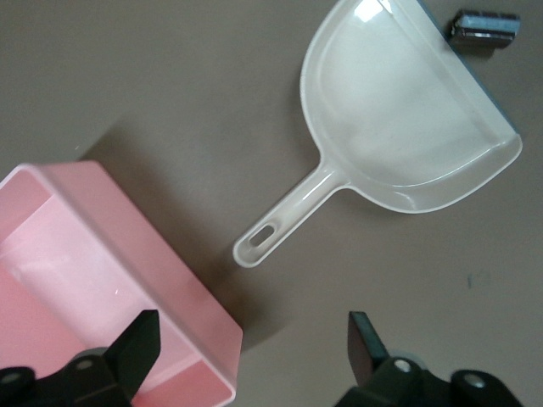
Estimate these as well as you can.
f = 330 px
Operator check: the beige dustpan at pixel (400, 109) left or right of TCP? Right, no doubt.
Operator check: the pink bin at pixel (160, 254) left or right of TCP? Left, no doubt.
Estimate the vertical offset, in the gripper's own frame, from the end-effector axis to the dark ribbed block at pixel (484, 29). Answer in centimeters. It's 21.3 cm up in the gripper's frame.
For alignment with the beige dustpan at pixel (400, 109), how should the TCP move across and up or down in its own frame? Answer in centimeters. You'd move 14.1 cm right and 14.7 cm up.
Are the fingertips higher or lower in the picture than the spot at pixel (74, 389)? In the picture, the fingertips appear higher than the spot at pixel (74, 389).
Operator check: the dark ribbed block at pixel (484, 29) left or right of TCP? Right, no doubt.
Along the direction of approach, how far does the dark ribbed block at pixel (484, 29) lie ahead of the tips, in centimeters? Estimated 15.4 cm.
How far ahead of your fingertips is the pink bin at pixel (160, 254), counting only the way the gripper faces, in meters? 0.223 m forward.
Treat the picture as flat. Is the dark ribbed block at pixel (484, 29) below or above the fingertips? The dark ribbed block at pixel (484, 29) appears above the fingertips in the picture.
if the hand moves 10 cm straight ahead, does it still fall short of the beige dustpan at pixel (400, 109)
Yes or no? Yes.
